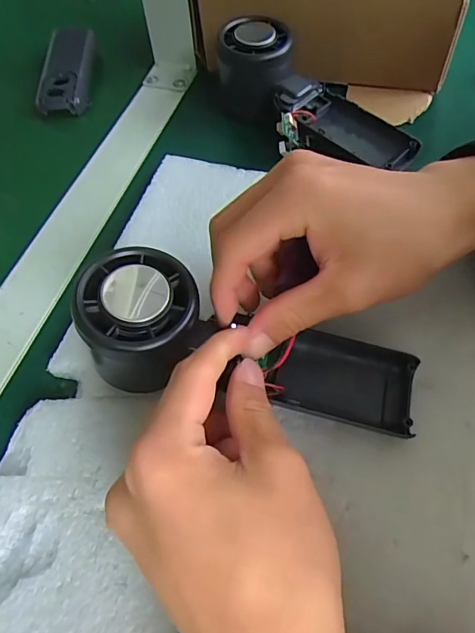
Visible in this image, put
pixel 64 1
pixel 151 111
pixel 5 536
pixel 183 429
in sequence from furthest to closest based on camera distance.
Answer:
pixel 64 1
pixel 151 111
pixel 5 536
pixel 183 429

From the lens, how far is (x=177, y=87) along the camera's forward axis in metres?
0.39

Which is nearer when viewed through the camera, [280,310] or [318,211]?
[318,211]

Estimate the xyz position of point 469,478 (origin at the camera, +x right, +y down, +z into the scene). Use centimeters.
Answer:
(10.6, 7.4, 20.7)

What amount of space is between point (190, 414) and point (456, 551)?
0.428 feet

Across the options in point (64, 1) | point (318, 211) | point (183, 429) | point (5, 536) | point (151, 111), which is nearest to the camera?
point (183, 429)

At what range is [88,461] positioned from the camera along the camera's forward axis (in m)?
0.22

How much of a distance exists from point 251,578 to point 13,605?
0.392 ft

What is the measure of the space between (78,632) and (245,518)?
10.3 cm

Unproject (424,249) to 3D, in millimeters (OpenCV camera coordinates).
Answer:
(81, -29, 197)

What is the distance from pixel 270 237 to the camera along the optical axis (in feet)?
0.62

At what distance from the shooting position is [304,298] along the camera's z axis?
0.20 meters

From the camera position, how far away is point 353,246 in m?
0.19

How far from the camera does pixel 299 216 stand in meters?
0.18

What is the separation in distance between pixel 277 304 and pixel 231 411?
5.3cm

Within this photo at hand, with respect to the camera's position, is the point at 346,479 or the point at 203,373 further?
the point at 346,479

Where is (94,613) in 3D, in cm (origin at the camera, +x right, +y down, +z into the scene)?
(-5.9, 12.2, 18.6)

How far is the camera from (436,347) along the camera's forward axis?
0.784 ft

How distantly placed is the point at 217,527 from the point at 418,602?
0.10 metres

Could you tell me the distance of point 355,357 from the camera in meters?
0.23

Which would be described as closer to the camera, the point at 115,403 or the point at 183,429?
the point at 183,429

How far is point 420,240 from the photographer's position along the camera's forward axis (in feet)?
0.64

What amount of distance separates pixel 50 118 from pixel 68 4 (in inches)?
9.12
